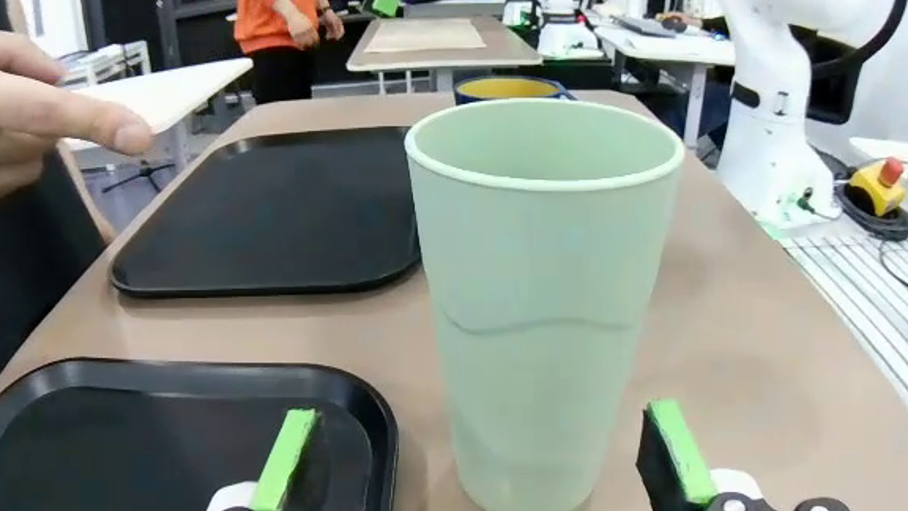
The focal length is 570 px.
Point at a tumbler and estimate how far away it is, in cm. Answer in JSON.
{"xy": [546, 302], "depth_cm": 15.9}
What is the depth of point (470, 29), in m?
2.208
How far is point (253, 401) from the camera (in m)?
0.285
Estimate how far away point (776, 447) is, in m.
0.255
